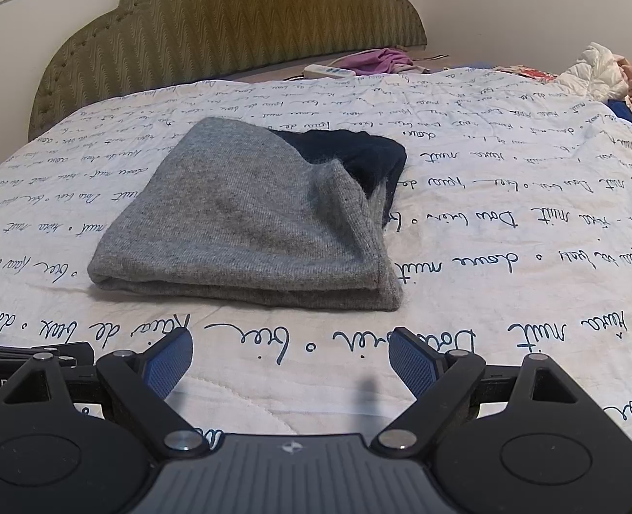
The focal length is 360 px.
<question>Where along the depth axis is the grey garment at (246, 218), counting from the camera in cm? A rough figure will do.</question>
<answer>25 cm</answer>
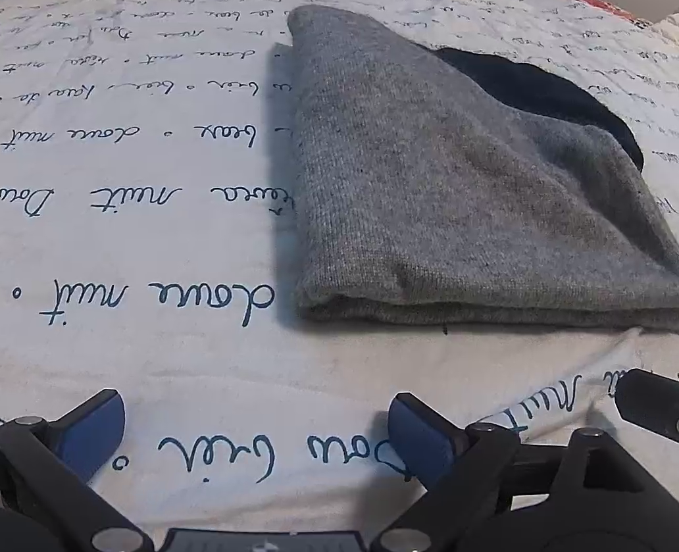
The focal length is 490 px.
<question>Where along the depth axis is the grey knitted garment at (453, 185), counting from the camera in cm? A rough figure will do.</question>
<answer>21 cm</answer>
